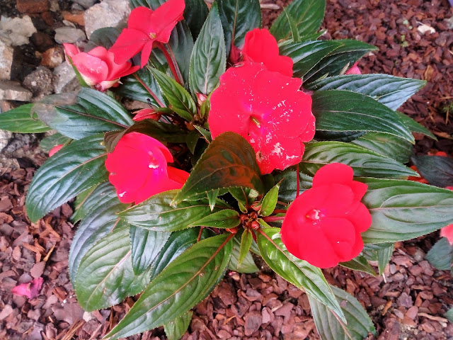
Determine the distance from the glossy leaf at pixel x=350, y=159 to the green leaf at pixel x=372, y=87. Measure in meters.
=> 0.071
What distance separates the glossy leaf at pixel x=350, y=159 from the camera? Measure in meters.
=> 0.302
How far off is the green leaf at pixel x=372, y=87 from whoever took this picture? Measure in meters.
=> 0.345
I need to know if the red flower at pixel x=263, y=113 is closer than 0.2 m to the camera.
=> Nope
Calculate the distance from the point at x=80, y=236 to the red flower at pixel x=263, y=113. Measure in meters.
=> 0.165
